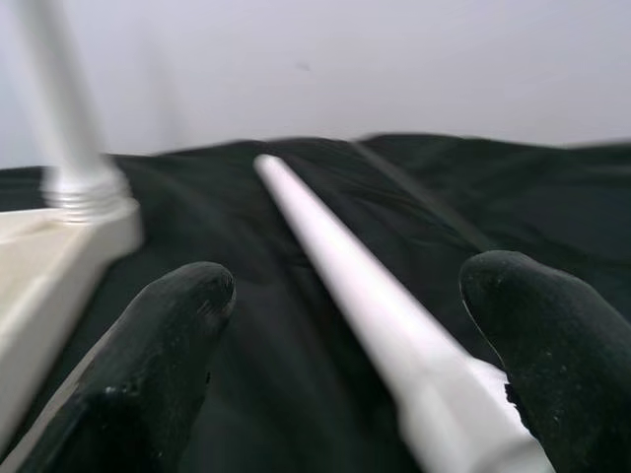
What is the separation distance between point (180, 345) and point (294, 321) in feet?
0.590

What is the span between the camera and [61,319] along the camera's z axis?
23.7cm

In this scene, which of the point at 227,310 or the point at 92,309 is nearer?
the point at 227,310

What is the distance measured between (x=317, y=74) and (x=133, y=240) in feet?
1.138

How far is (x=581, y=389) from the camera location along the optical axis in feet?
0.204

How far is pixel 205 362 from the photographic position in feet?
0.251

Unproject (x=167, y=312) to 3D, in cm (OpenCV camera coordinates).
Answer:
(-2.7, 1.5, 7.2)

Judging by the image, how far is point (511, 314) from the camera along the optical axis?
0.260 ft

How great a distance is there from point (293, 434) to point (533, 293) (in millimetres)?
134

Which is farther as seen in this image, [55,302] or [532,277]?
[55,302]

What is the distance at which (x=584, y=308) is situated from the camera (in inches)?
2.67

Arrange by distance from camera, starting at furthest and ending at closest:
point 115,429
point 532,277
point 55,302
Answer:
1. point 55,302
2. point 532,277
3. point 115,429

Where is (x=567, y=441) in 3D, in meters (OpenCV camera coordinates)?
(0.041, 0.034, 0.065)

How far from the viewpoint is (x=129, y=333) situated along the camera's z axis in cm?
6.6

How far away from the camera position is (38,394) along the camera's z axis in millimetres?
204

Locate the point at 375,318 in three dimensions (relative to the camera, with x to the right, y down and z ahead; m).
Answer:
(0.028, 0.042, 0.191)

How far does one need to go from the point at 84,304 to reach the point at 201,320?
22.8 cm

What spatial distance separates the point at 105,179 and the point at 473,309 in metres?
0.279

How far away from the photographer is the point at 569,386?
2.53 inches

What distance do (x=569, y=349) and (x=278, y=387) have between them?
0.511 ft

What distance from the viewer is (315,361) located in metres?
0.215

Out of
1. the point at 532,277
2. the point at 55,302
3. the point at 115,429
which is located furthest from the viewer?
the point at 55,302

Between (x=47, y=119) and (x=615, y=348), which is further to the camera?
(x=47, y=119)
